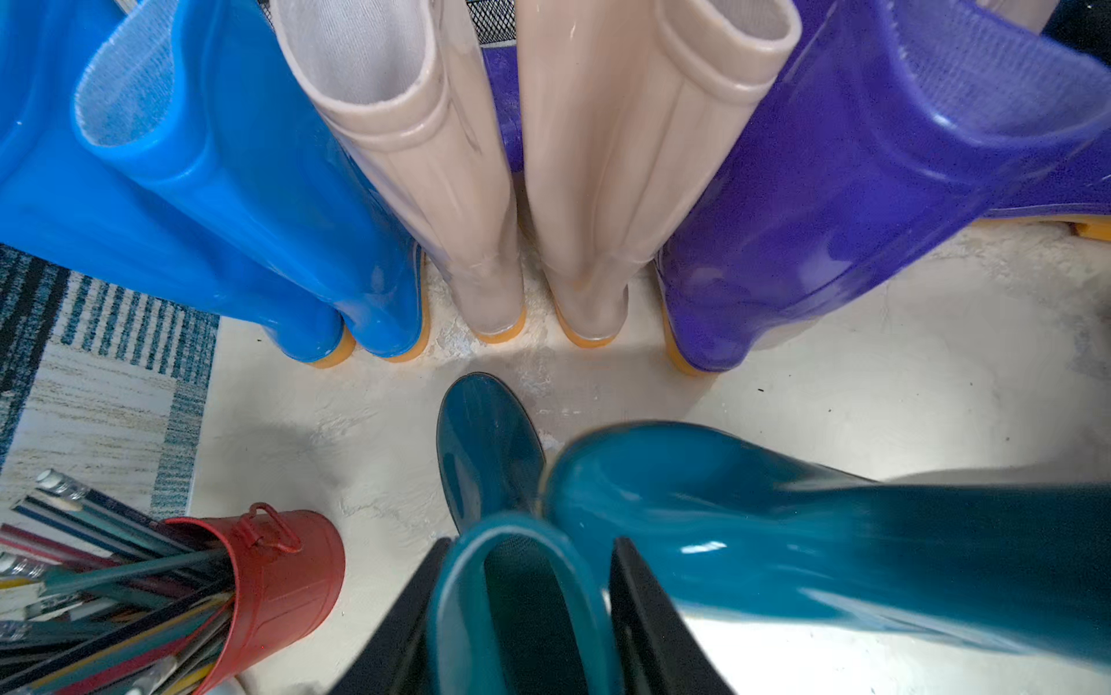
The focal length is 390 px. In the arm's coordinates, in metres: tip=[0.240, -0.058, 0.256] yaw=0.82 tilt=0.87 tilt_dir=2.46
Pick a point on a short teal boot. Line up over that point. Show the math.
Short teal boot: at (490, 444)
Where the gripper would land: (559, 525)
Offset right in the picture ≈ -0.053 m
Offset up in the picture ≈ 0.055 m
Picture right, in the arm's axes = (cos(yaw), sin(yaw)) = (cos(0.82), sin(0.82)) = (0.682, 0.731)
Picture up, in the arm's axes = (-sin(yaw), cos(yaw)) = (-0.731, 0.682)
Move = offset right · picture right + offset up · picture up = -0.053 · (0.682, 0.731) + 0.055 · (-0.731, 0.682) = (-0.076, -0.001) m
Target = tip + move = (0.240, -0.058) + (-0.076, -0.001) = (0.164, -0.059) m
Length of the move = √((-0.076)² + (-0.001)²) = 0.076 m
Lined up before moving (within 0.02 m)? 0.076 ≥ 0.02, so no
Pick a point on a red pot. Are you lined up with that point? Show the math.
Red pot: at (287, 577)
Where the gripper would land: (559, 525)
Offset right in the picture ≈ -0.178 m
Offset up in the picture ≈ -0.028 m
Picture right, in the arm's axes = (cos(yaw), sin(yaw)) = (cos(0.82), sin(0.82)) = (0.682, 0.731)
Picture up, in the arm's axes = (-sin(yaw), cos(yaw)) = (-0.731, 0.682)
Move = offset right · picture right + offset up · picture up = -0.178 · (0.682, 0.731) + (-0.028) · (-0.731, 0.682) = (-0.101, -0.149) m
Target = tip + move = (0.240, -0.058) + (-0.101, -0.149) = (0.139, -0.207) m
Length of the move = √((-0.101)² + (-0.149)²) = 0.180 m
Lined up (within 0.02 m)? 0.180 ≥ 0.02, so no
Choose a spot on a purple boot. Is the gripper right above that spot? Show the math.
Purple boot: at (843, 180)
Where the gripper would land: (559, 525)
Offset right in the picture ≈ 0.109 m
Offset up in the picture ≈ 0.111 m
Picture right, in the arm's axes = (cos(yaw), sin(yaw)) = (cos(0.82), sin(0.82)) = (0.682, 0.731)
Picture up, in the arm's axes = (-sin(yaw), cos(yaw)) = (-0.731, 0.682)
Move = offset right · picture right + offset up · picture up = 0.109 · (0.682, 0.731) + 0.111 · (-0.731, 0.682) = (-0.007, 0.155) m
Target = tip + move = (0.240, -0.058) + (-0.007, 0.155) = (0.233, 0.097) m
Length of the move = √((-0.007)² + 0.155²) = 0.155 m
Lined up (within 0.02 m)? 0.155 ≥ 0.02, so no
